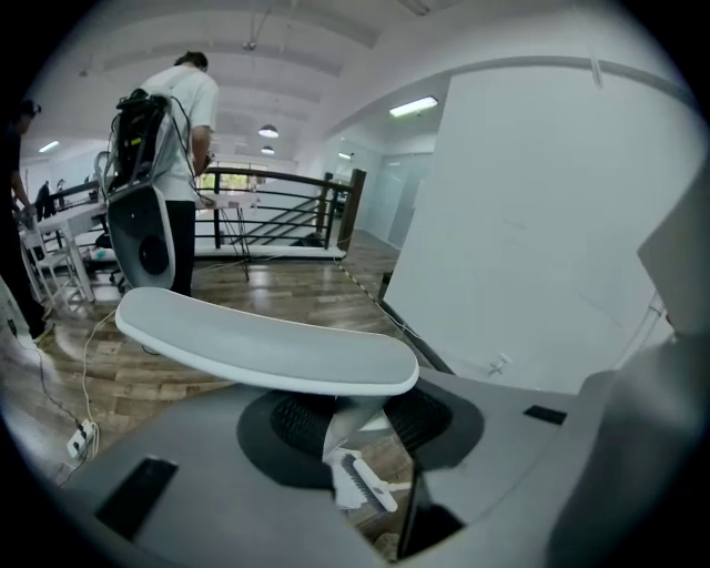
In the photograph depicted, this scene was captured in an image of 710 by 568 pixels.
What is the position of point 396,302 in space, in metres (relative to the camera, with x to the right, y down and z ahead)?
(0.344, 0.175, 1.411)

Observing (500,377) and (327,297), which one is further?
(327,297)

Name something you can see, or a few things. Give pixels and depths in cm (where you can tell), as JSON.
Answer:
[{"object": "black railing", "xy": [284, 212], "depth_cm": 197.8}, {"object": "flat white grip", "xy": [266, 344]}, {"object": "stem", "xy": [353, 422]}]

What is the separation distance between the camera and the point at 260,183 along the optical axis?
1608 millimetres

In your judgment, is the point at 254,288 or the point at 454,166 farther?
the point at 254,288

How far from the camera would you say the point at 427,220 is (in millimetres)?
1119

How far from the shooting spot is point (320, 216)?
2.308 m

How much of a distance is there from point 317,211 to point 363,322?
1.671m

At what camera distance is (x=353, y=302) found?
1576mm

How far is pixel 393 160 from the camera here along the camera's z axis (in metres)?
3.933

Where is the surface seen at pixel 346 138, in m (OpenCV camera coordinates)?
(-0.261, -3.807, 3.623)

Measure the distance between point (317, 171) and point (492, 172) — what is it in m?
4.099

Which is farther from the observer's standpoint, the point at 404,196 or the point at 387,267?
the point at 404,196

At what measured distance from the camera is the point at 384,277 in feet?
5.374

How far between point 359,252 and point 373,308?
5.450 feet

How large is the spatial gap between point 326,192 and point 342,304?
154.4cm

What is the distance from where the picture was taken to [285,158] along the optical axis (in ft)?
18.632

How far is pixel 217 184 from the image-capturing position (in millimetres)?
1308
